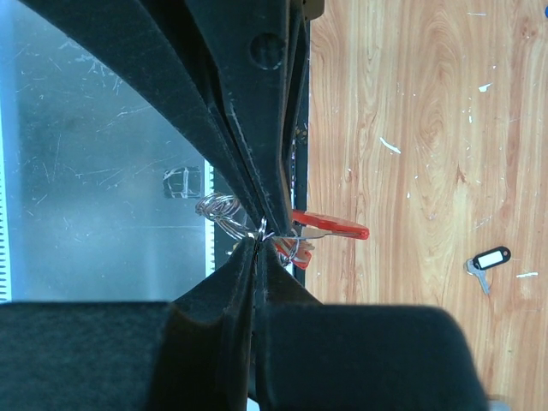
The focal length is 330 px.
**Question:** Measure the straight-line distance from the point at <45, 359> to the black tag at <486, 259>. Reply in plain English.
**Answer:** The distance of the point at <45, 359> from the black tag at <486, 259> is about 516 millimeters.

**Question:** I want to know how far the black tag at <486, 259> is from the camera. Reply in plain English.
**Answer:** The picture puts the black tag at <486, 259> at a depth of 440 millimeters.

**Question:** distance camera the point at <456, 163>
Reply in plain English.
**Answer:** The point at <456, 163> appears at a camera distance of 440 millimeters.

